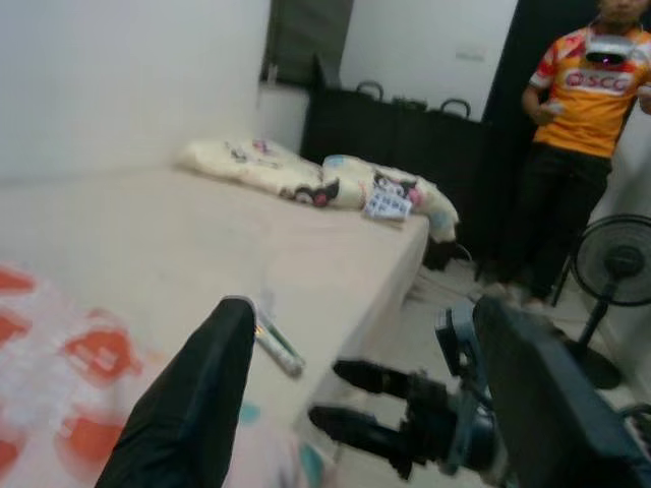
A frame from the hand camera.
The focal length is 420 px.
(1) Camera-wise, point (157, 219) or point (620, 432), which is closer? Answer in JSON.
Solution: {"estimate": "point (620, 432)"}
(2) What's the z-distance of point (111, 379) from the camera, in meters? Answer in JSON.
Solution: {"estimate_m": 0.311}
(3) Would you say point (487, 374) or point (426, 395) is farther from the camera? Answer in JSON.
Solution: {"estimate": "point (426, 395)"}
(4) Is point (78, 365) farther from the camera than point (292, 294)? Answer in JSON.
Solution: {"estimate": false}
